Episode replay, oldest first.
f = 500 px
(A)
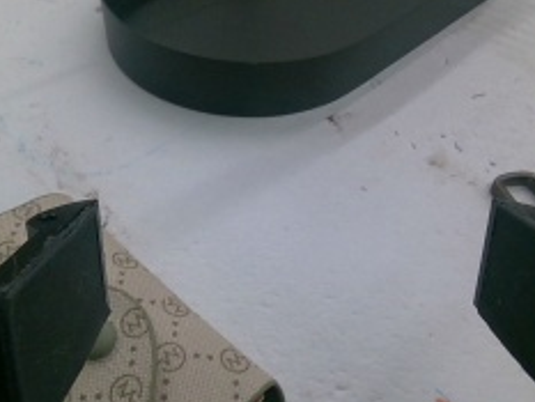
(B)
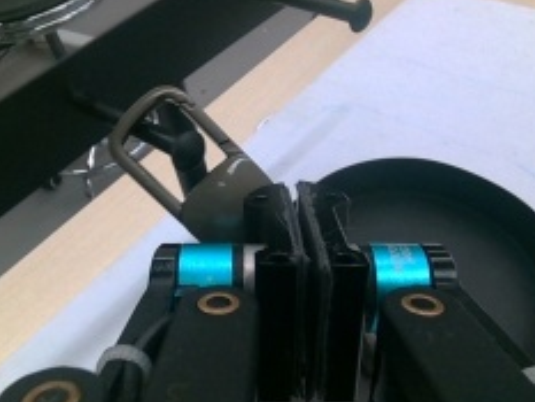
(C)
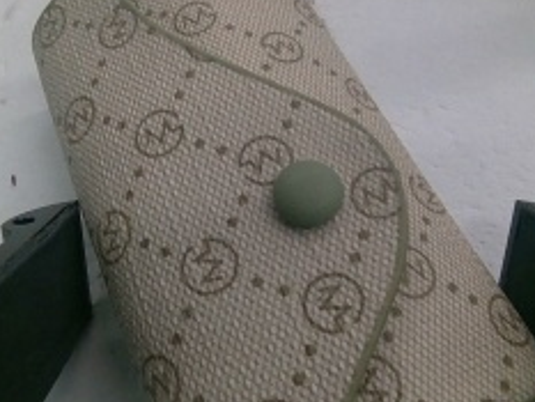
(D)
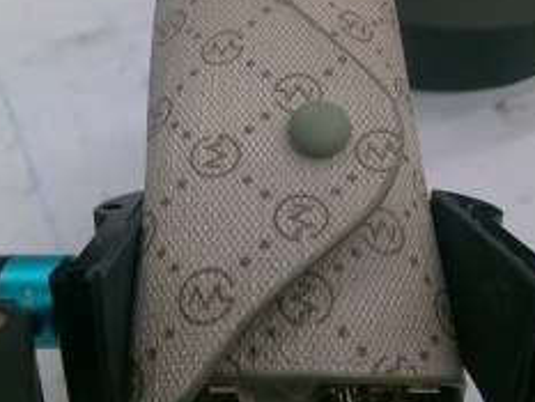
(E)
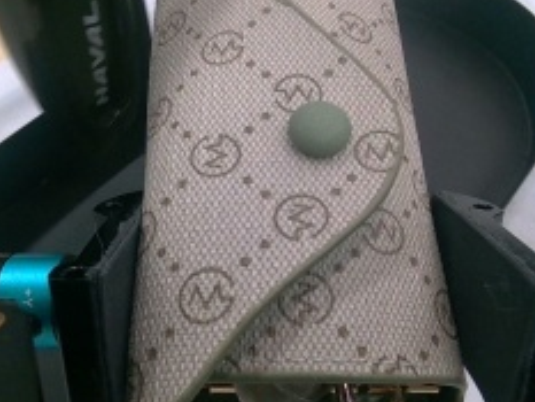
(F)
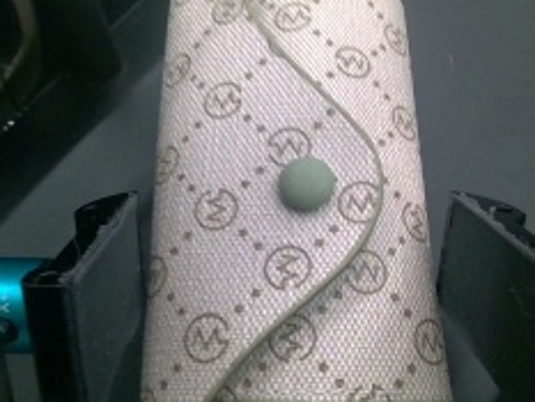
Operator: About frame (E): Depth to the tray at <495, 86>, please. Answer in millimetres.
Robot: 245 mm
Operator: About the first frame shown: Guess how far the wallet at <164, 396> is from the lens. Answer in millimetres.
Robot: 124 mm
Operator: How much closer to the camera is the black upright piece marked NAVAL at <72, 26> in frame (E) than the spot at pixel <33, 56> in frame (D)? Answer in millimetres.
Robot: 79 mm
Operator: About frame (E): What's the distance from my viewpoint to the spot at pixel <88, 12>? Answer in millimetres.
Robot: 134 mm
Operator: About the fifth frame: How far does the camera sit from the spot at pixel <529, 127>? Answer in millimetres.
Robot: 231 mm
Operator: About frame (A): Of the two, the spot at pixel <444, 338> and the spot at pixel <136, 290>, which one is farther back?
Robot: the spot at pixel <444, 338>
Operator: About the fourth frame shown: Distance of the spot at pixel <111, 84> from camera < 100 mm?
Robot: no
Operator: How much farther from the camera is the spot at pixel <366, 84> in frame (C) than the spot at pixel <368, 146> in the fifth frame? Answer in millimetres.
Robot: 40 mm
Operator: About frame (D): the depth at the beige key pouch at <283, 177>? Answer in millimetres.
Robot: 83 mm
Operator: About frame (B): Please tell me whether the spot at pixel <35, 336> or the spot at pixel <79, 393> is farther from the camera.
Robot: the spot at pixel <35, 336>
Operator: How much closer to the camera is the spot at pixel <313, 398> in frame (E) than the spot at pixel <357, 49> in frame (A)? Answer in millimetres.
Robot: 155 mm
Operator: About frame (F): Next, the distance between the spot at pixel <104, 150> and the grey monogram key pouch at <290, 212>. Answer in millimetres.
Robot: 67 mm
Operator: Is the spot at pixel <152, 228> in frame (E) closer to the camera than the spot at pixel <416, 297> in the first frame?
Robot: yes
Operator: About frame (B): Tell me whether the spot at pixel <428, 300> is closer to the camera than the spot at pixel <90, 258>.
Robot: yes
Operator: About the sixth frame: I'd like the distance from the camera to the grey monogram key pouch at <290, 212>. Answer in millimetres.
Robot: 92 mm
